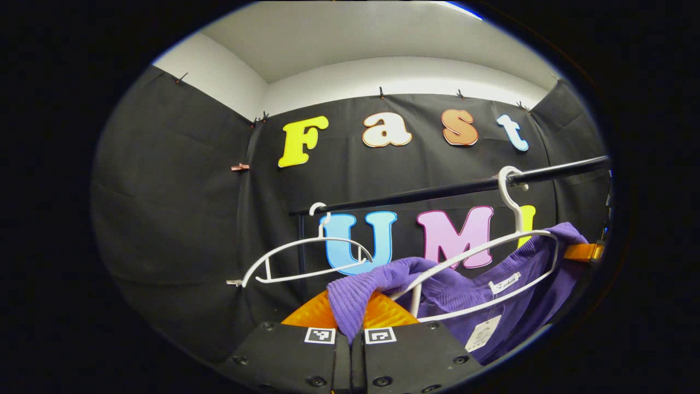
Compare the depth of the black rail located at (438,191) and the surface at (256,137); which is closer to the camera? the black rail located at (438,191)
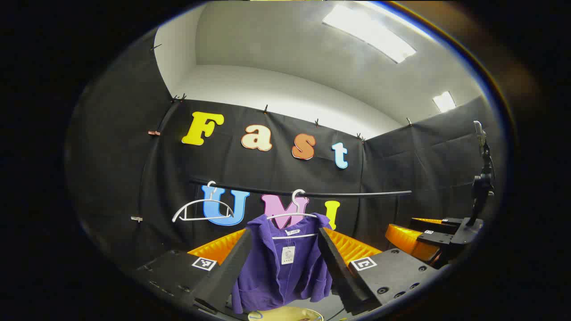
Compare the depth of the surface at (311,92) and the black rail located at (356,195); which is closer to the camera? the black rail located at (356,195)
